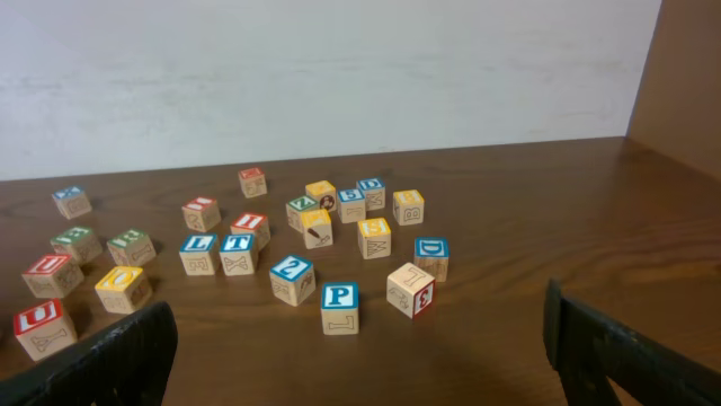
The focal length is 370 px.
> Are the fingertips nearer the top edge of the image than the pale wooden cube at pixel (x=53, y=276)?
no
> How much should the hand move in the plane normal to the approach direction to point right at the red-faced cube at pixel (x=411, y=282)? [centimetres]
right: 4.5 cm, down: 12.0 cm
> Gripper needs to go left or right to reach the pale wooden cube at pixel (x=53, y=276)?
left
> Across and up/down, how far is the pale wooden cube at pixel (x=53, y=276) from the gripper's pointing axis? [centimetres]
left: 28.5 cm, down: 13.3 cm
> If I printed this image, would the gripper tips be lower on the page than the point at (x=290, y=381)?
no
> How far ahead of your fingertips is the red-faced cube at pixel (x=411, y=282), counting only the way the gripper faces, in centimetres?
18.2 cm
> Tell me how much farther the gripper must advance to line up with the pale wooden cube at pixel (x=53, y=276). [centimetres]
20.4 cm
